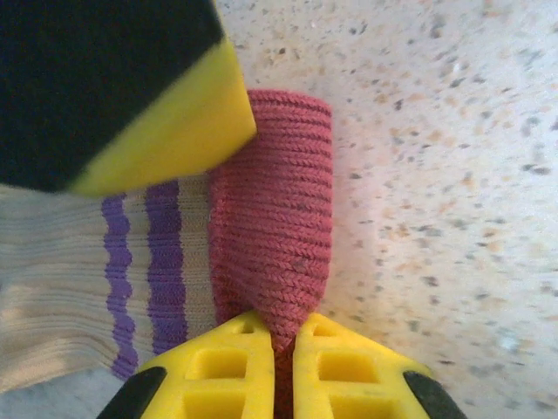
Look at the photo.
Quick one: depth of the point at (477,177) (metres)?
about 0.083 m

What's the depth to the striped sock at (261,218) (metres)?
about 0.086 m

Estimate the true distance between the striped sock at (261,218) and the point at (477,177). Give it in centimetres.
about 5.4 cm

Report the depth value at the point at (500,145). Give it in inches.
about 3.2 in

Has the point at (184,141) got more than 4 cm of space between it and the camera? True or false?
true

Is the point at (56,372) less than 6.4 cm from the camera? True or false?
false

